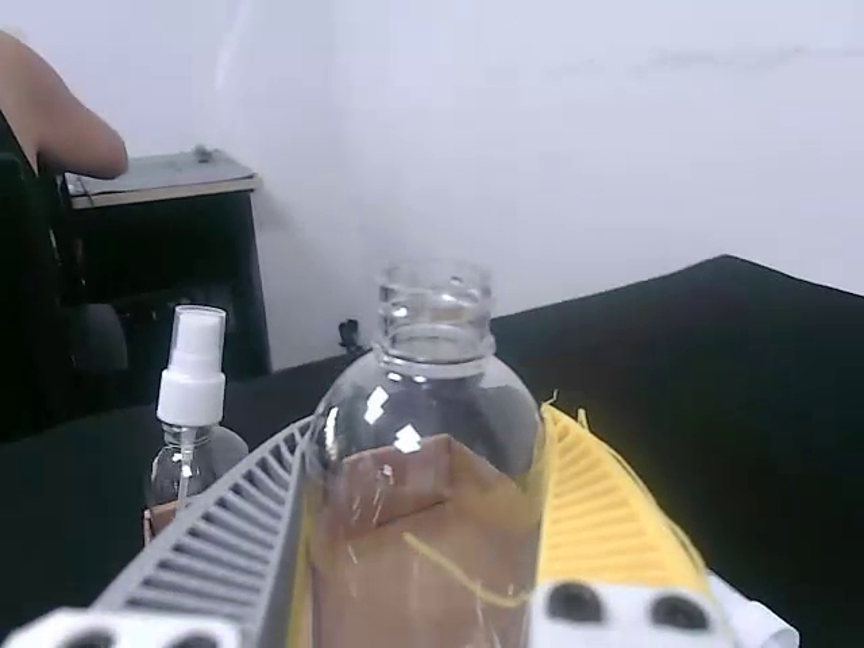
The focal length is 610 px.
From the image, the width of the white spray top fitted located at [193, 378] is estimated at 0.018 m.
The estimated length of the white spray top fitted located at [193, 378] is 0.045 m.
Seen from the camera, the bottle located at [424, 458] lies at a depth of 0.102 m.
